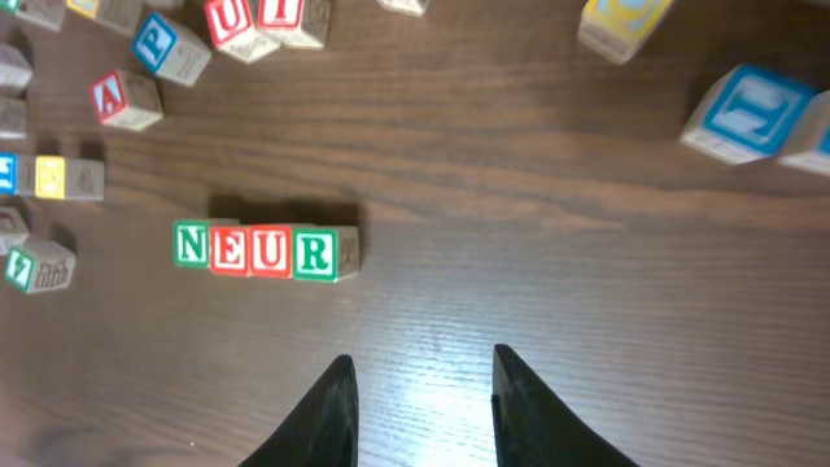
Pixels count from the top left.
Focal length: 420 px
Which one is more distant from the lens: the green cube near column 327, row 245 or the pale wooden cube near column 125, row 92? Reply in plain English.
Of the pair the green cube near column 327, row 245 and the pale wooden cube near column 125, row 92, the one farther out is the pale wooden cube.
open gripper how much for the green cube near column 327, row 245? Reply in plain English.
The estimated width of the green cube near column 327, row 245 is 3.8 centimeters.
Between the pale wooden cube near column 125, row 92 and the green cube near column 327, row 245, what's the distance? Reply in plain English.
The vector from the pale wooden cube near column 125, row 92 to the green cube near column 327, row 245 has a length of 18.5 centimeters.
